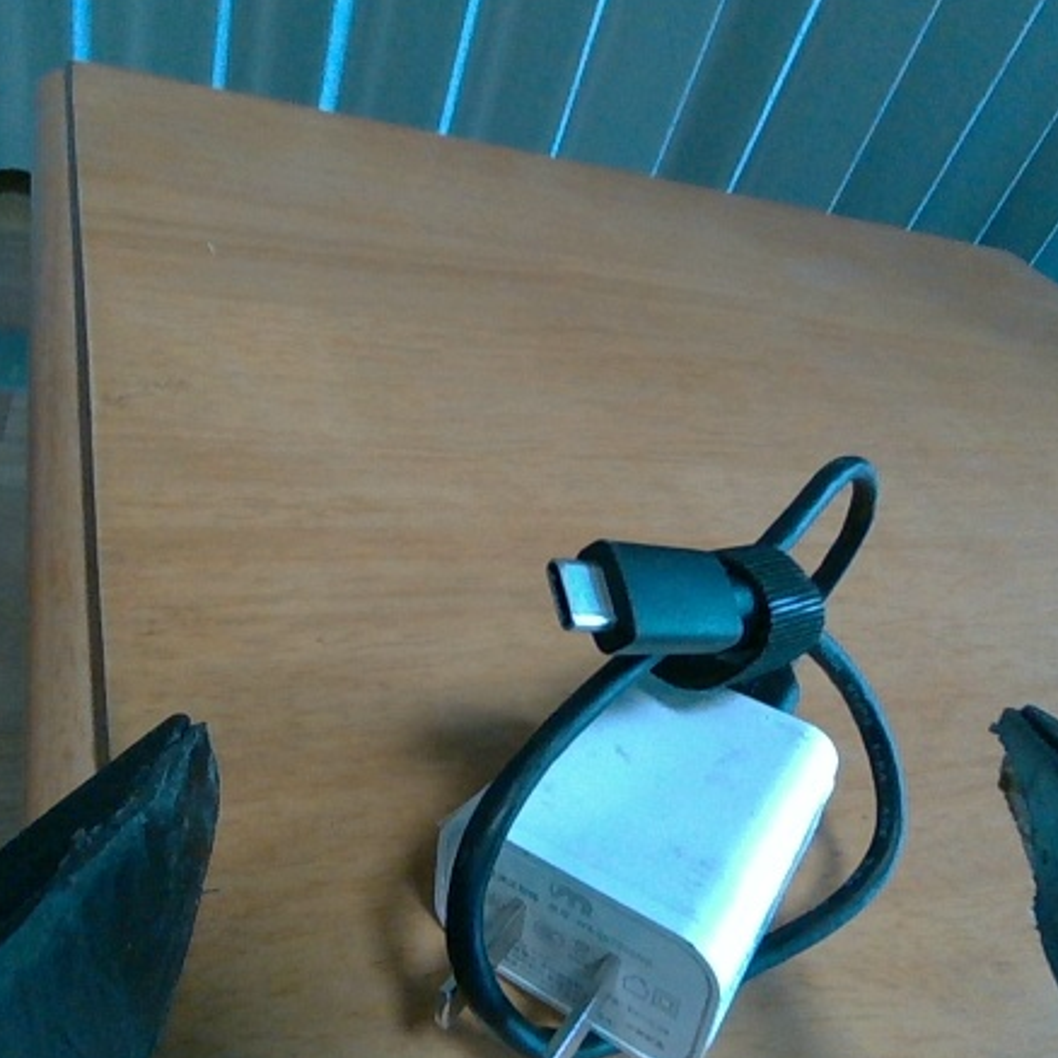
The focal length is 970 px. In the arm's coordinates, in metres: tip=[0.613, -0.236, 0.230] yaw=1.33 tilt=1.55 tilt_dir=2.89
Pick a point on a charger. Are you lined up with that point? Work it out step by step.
Charger: pixel (646, 875)
Spot straight below the gripper: (485, 986)
Offset right in the picture: about 0.015 m
Offset up in the picture: about 0.005 m
Picture right, in the arm's axes = (cos(yaw), sin(yaw)) = (cos(1.33), sin(1.33)) = (0.238, 0.971)
Picture up, in the arm's axes = (-sin(yaw), cos(yaw)) = (-0.971, 0.238)
Move = offset right * picture right + offset up * picture up = 0.015 * (0.238, 0.971) + 0.005 * (-0.971, 0.238) = (-0.001, 0.016) m
Target = tip + move = (0.613, -0.236) + (-0.001, 0.016) = (0.612, -0.220) m
Length of the move = sqrt((-0.001)^2 + 0.016^2) = 0.016 m
Lined up (within 0.02 m)? 0.016 < 0.02, so yes
